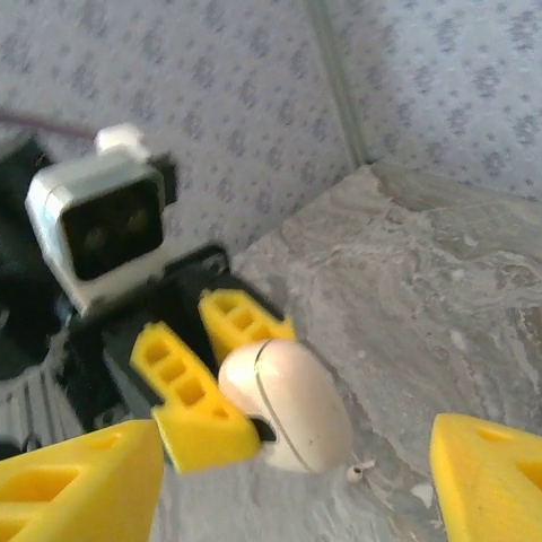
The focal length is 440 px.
[INFO] the earbud seen at (273, 378) forward offset from the gripper tips along the gripper's axis: 5 centimeters
